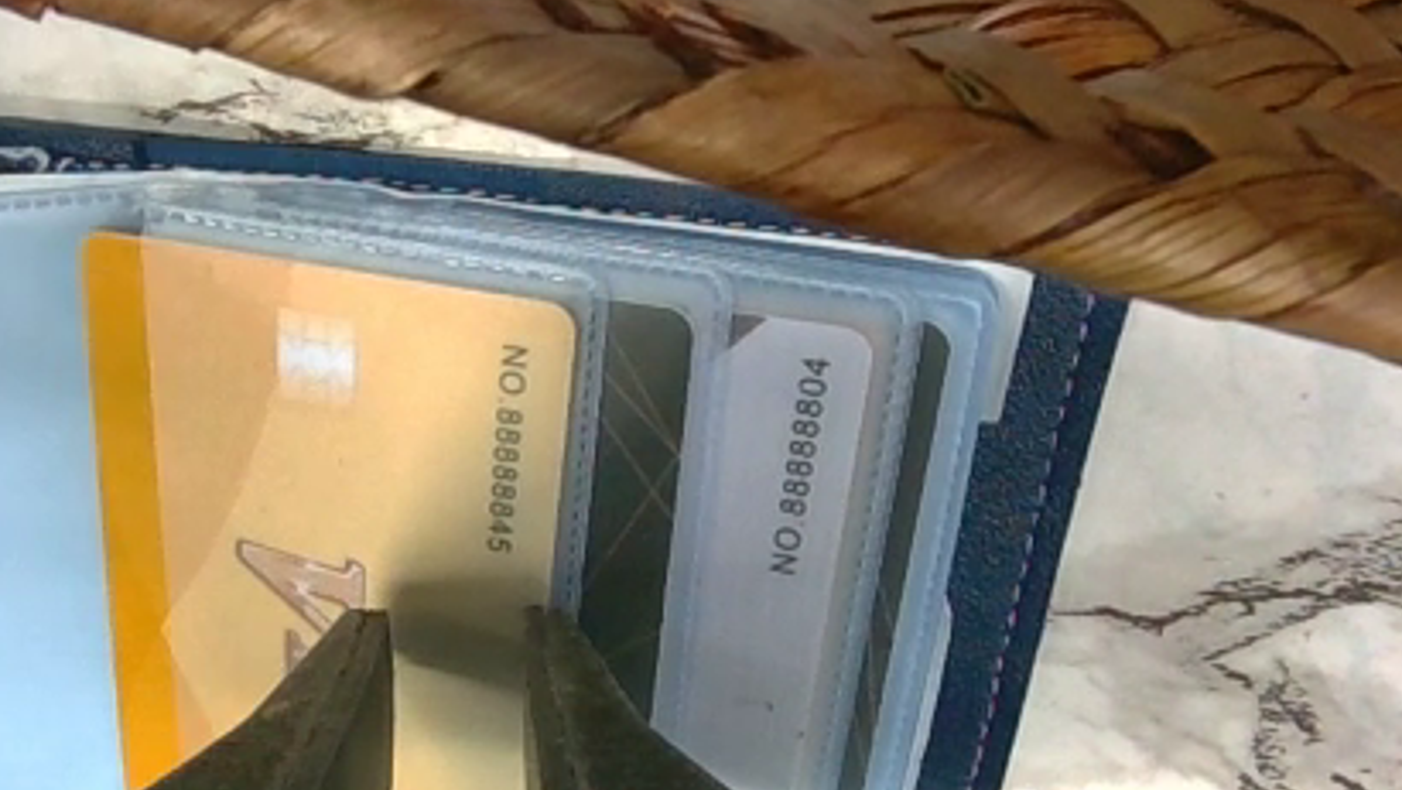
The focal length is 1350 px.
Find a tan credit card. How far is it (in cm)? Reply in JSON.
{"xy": [329, 439], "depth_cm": 14.3}
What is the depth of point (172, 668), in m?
0.17
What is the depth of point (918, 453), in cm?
13.1
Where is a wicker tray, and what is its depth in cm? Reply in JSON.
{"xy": [928, 15], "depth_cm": 7.2}
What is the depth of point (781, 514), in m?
0.14
